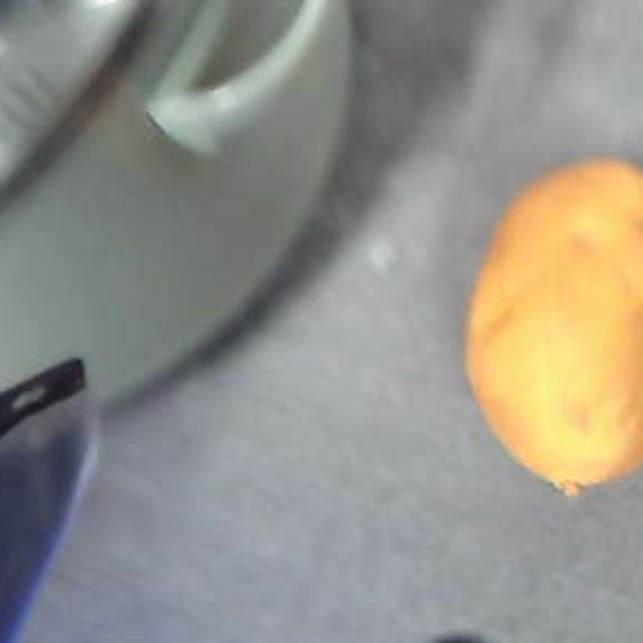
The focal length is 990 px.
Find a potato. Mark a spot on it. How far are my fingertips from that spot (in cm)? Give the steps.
Where the fingertips would meet: pixel (443, 385), depth ≈ 13.4 cm
Potato: pixel (580, 321), depth ≈ 26.9 cm
Ahead = object depth − fingertip depth = 26.9 − 13.4 = 13.5 cm
Right of the fingertips ≈ 3.7 cm
Down from the fingertips ≈ 0.9 cm
Straight-line distance = √(ahead² + right² + down²) = √(13.5² + 3.7² + 0.9²) = 14.0 cm
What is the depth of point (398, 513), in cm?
31.9
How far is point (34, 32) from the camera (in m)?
0.39
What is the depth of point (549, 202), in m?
0.29
